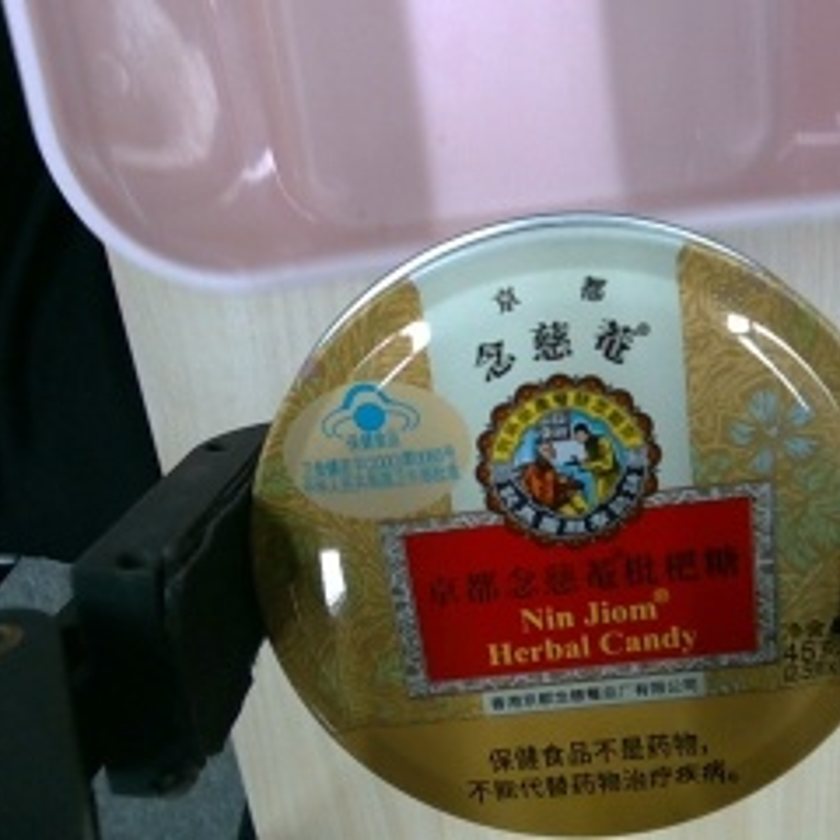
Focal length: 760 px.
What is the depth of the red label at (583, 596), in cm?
7.1
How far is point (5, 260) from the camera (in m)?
0.295
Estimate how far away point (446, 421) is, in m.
0.068
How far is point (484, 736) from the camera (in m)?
0.076
